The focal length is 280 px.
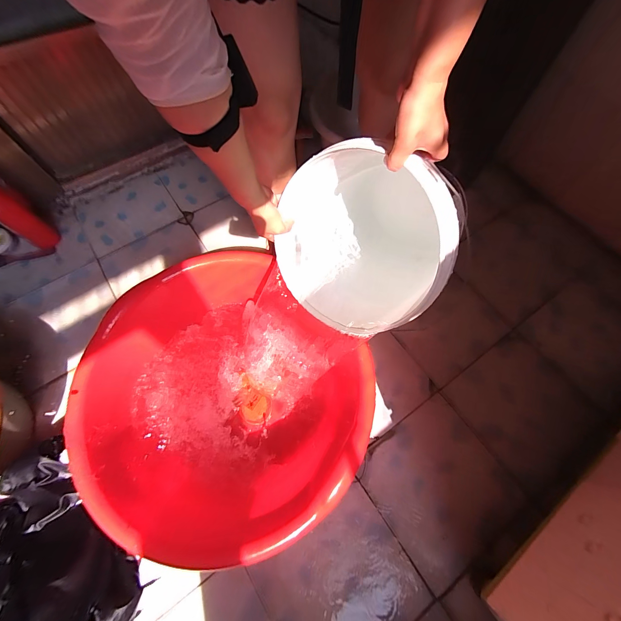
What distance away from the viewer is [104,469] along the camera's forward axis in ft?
1.694

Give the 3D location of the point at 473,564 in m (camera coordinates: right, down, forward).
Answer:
(0.348, 0.543, 0.608)

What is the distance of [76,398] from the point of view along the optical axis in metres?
0.538

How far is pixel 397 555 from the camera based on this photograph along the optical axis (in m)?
0.623

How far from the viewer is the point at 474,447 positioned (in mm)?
699

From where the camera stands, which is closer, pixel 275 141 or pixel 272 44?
pixel 272 44

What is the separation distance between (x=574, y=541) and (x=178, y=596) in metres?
0.737

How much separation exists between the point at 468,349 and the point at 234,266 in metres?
0.677

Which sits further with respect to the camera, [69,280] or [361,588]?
[69,280]

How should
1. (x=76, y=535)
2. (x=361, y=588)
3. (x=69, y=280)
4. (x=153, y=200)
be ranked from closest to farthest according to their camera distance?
(x=76, y=535) < (x=361, y=588) < (x=69, y=280) < (x=153, y=200)

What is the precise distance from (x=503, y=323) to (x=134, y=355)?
99.6 cm

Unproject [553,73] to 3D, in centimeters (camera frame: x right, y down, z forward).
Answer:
(61.9, -60.3, 72.3)

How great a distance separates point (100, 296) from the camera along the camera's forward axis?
85.0cm

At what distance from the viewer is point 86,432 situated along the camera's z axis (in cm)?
52.9

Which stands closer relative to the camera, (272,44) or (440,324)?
(272,44)

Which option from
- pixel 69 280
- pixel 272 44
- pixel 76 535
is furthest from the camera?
pixel 69 280

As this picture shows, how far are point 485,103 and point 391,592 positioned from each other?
110.1 centimetres

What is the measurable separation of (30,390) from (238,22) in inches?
37.91

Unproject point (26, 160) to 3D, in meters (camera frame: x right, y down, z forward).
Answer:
(-0.879, -0.464, 0.879)

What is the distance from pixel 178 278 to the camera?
65.6 centimetres

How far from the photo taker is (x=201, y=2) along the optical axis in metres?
0.242

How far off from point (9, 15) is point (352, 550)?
1476 mm

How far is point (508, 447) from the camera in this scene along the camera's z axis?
697 mm
